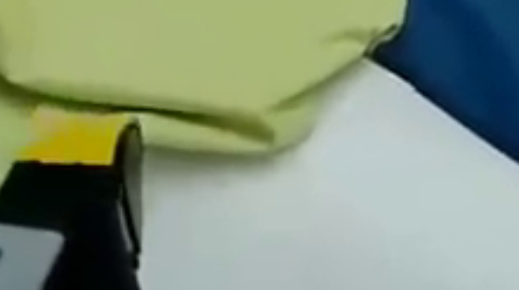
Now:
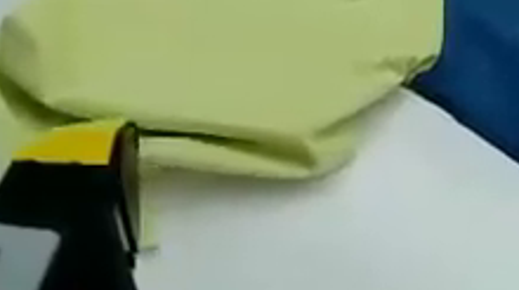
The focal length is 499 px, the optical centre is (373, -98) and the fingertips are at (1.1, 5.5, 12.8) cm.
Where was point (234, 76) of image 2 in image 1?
[195, 49]
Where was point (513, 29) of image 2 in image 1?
out of view
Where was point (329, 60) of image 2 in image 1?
[291, 31]
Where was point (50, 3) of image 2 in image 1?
out of view
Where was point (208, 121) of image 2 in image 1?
[168, 96]
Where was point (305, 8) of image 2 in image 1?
out of view
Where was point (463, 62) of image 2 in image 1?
[426, 32]
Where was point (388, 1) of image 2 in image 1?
out of view
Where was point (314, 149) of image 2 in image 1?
[273, 123]
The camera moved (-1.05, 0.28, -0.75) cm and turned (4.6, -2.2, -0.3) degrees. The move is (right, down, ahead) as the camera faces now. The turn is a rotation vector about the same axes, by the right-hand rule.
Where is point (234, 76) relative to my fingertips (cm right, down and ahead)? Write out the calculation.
In image 1: (195, 49)
Lens distortion: too large to triangulate
Estimated depth ≈ 23.5 cm
Right of the camera ≈ -7.0 cm
Down from the camera ≈ 8.8 cm
From the fingertips = (right, down, depth) - fingertips = (-7.0, 8.8, 23.5) - (1.1, 5.5, 12.8) = (-8.1, 3.3, 10.7) cm
Between the fingers? no
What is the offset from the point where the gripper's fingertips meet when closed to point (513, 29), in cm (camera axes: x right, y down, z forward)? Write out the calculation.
In image 1: out of view, so can't triangulate
Estimated depth ≈ 26.7 cm
Right of the camera ≈ 7.8 cm
Down from the camera ≈ 7.2 cm
From the fingertips = (right, down, depth) - fingertips = (7.8, 7.2, 26.7) - (1.1, 5.5, 12.8) = (6.7, 1.7, 13.9) cm
Between the fingers? no
